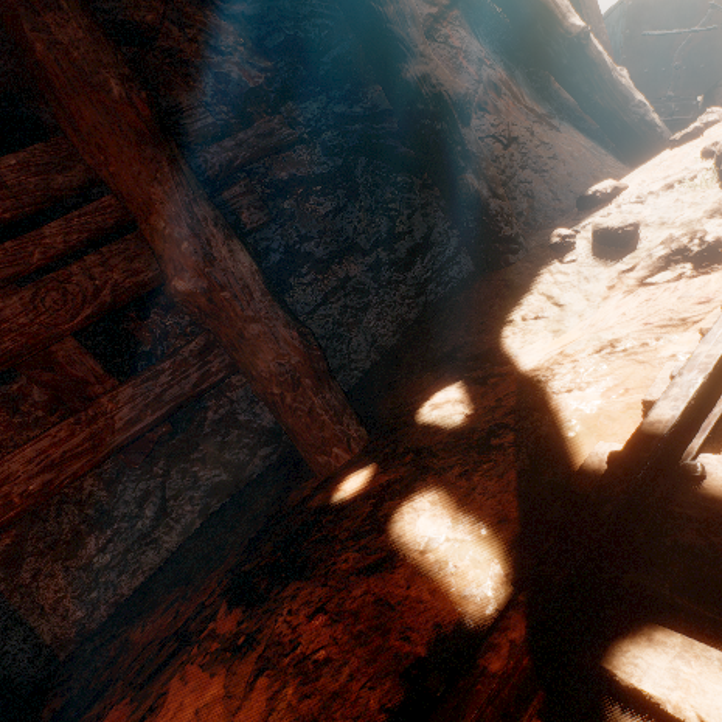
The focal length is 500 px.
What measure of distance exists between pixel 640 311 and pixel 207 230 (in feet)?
6.32

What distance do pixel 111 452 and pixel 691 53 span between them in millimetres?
5956

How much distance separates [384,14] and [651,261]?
2.14m

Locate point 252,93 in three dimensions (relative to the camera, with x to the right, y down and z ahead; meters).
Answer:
(-0.66, -1.63, 2.99)

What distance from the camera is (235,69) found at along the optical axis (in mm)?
2916

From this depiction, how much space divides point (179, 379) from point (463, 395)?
4.35 feet

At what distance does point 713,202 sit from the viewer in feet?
8.69

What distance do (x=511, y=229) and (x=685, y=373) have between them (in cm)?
215

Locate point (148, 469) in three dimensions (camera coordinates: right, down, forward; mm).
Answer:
(-1274, 647, 3021)

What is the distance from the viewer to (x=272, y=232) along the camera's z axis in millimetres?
3156

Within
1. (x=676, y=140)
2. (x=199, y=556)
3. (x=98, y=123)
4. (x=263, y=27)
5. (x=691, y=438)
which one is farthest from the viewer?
(x=676, y=140)

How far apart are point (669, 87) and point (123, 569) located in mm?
6110

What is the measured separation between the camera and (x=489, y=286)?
3.32 m

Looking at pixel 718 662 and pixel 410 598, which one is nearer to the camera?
pixel 718 662

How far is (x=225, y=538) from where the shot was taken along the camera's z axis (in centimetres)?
273

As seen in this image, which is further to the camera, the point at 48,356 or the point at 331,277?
the point at 331,277

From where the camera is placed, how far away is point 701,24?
450cm

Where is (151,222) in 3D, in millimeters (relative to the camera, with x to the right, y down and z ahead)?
(-879, -582, 2078)

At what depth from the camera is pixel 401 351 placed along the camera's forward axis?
335 cm

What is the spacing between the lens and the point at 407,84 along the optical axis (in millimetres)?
3040

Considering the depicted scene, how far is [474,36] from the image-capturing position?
3.70 meters

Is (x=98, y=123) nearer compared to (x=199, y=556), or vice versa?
(x=98, y=123)

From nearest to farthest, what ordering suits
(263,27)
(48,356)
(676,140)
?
1. (48,356)
2. (263,27)
3. (676,140)
